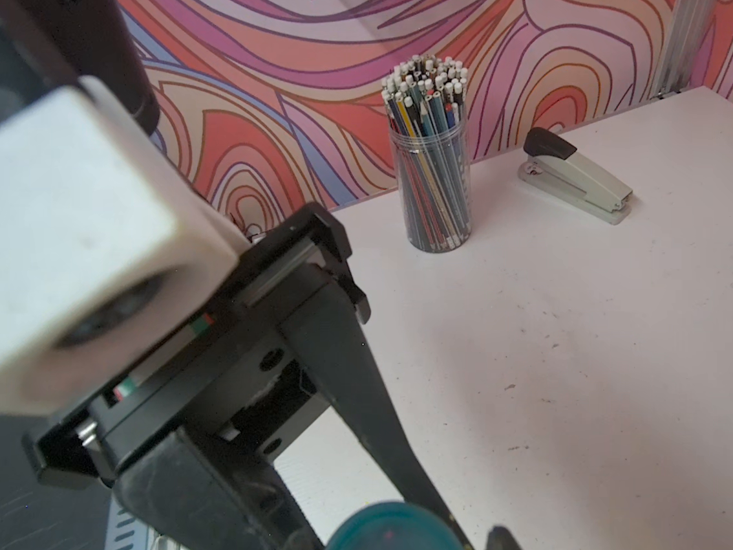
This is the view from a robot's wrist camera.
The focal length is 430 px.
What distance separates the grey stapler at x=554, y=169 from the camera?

0.544 m, roughly.

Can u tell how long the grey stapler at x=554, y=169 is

It measures roughly 0.144 m.

